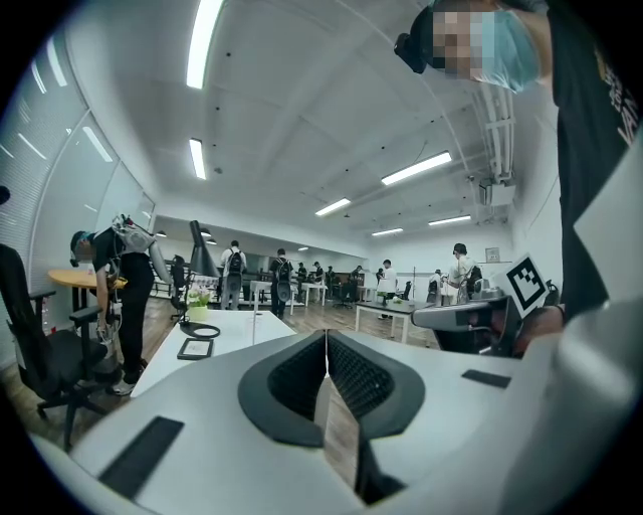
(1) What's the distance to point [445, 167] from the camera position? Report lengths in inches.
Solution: Around 98.2 inches
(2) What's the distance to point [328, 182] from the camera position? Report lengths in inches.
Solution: Around 156.1 inches
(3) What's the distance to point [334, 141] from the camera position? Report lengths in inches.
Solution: Around 103.6 inches
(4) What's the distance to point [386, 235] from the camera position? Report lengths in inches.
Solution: Around 251.9 inches
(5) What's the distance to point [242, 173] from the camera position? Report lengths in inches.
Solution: Around 143.7 inches
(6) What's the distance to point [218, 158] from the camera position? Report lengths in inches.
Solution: Around 119.1 inches
